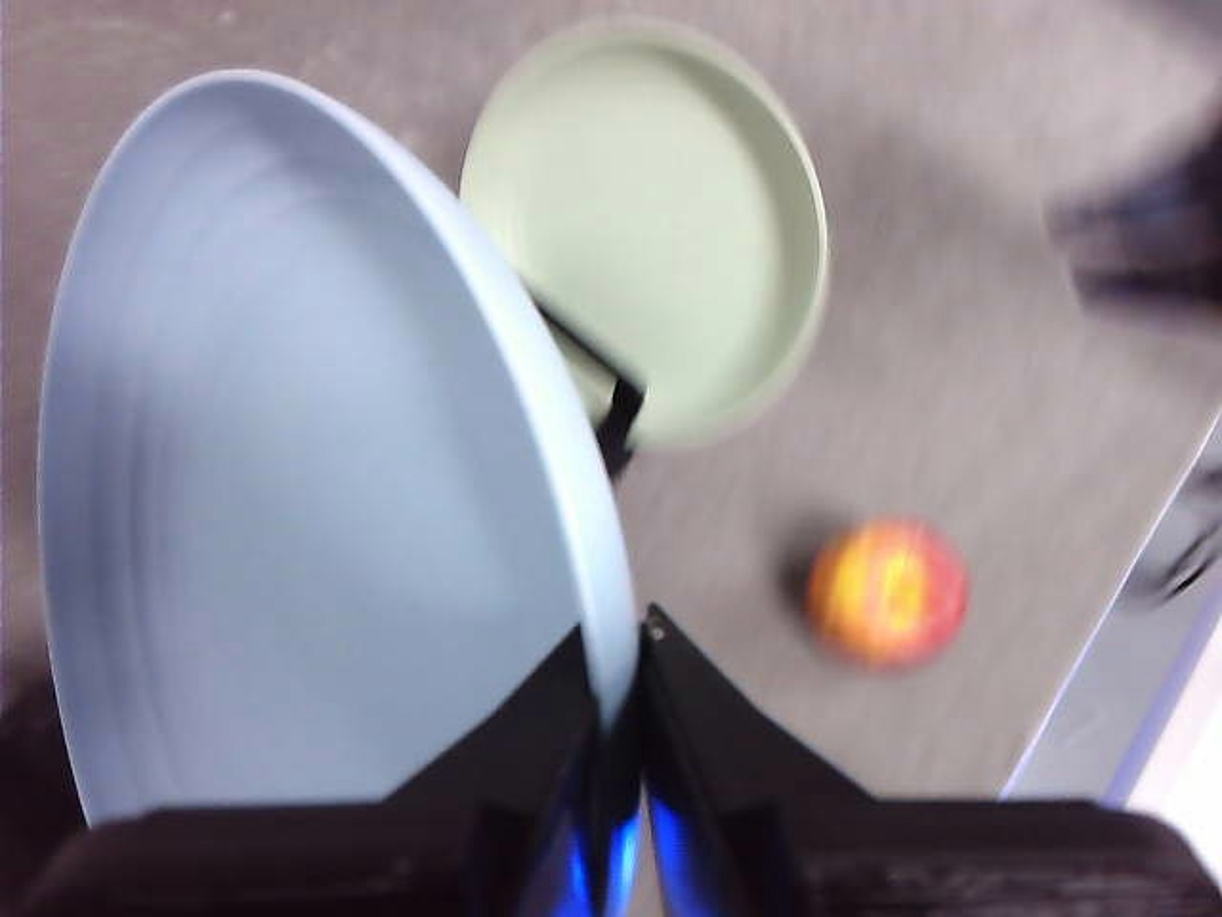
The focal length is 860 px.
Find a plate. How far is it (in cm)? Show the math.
Position in the image: (638, 172)
Opposite edges: (544, 43), (785, 380)
Apparent span = √((785 − 544)² + (380 − 43)²) = 414 px
True span ≈ 20.1 cm
Distance = focal length × true span ÷ apparent span = 860 × 20.1 ÷ 414 = 41.8 cm
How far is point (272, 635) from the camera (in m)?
0.19
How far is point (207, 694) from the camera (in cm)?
21.1
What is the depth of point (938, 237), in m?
0.59
